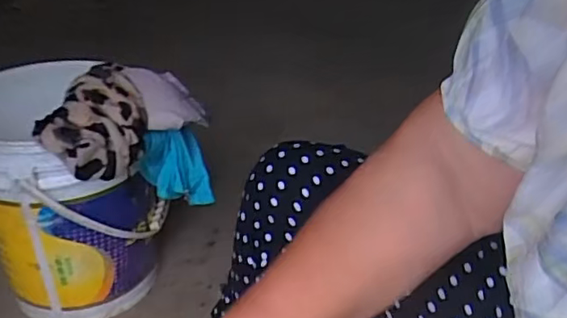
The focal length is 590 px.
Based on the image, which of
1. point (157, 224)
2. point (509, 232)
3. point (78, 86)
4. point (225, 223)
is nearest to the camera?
point (509, 232)

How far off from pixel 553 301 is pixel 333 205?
157mm

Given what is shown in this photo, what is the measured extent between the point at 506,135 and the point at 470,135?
25 millimetres

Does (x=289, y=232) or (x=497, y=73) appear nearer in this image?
(x=497, y=73)

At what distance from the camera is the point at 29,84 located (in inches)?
38.74

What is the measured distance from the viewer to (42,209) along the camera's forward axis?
2.741ft

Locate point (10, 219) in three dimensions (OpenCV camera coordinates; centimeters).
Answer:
(-40.2, 9.0, 86.5)

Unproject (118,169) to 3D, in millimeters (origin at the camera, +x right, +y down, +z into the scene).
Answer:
(-210, 13, 745)

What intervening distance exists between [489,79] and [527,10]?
0.065 m

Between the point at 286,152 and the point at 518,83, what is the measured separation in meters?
0.289

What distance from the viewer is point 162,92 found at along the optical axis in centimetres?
82.6

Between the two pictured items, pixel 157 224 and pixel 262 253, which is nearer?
pixel 262 253

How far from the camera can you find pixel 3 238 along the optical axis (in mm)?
895

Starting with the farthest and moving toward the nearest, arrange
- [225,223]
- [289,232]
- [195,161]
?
[225,223]
[195,161]
[289,232]

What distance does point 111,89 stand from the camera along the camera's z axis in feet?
2.536

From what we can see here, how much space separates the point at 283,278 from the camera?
0.352 m

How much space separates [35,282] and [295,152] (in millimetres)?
577

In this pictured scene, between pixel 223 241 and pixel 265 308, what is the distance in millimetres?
835

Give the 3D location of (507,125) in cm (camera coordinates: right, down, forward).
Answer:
(11.9, -1.8, 31.2)

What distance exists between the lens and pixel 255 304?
0.348 m

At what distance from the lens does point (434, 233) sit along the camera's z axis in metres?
0.382

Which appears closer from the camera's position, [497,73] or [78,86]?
[497,73]

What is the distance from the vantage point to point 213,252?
45.21 inches
